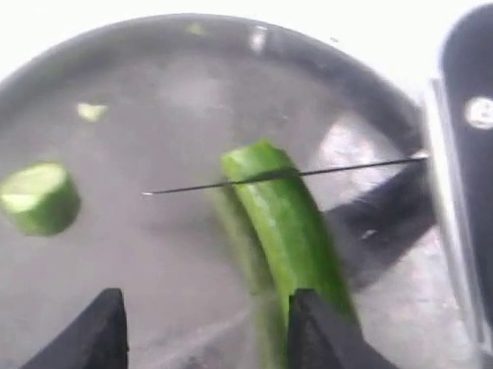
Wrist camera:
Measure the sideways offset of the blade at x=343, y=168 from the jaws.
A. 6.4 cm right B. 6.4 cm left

A

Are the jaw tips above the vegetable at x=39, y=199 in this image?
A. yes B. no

B

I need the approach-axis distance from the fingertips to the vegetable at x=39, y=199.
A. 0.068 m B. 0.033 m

A

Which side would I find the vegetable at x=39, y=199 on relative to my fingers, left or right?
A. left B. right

A

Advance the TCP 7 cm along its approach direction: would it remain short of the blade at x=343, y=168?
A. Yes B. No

A

